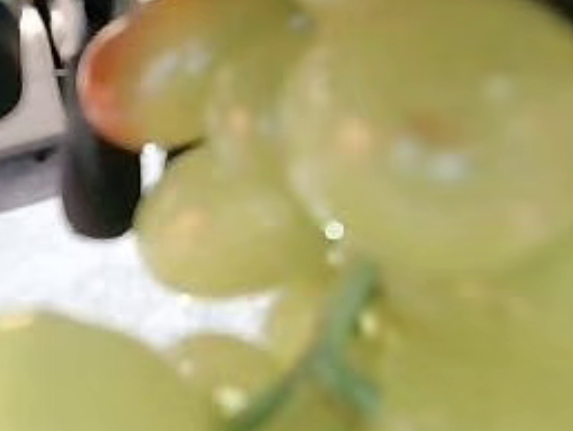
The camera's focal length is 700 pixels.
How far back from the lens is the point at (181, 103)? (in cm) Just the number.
9.0

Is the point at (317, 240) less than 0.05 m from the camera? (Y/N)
N

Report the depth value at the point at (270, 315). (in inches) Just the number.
4.0

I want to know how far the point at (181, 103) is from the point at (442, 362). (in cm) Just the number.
4.5

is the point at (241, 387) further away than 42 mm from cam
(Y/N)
Y

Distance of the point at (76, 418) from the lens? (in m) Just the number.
0.061

